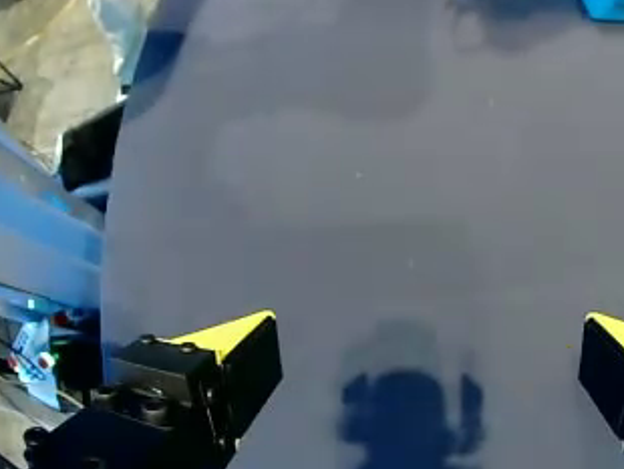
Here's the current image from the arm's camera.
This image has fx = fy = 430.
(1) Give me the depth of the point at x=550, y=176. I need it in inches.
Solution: 15.2
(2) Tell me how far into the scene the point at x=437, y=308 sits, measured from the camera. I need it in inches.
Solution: 15.1
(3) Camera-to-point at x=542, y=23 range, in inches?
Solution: 17.0
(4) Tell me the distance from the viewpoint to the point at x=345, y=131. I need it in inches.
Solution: 17.7
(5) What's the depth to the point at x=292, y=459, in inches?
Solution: 14.9
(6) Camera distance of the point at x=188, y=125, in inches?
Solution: 19.5
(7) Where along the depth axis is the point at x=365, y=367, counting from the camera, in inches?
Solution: 15.2
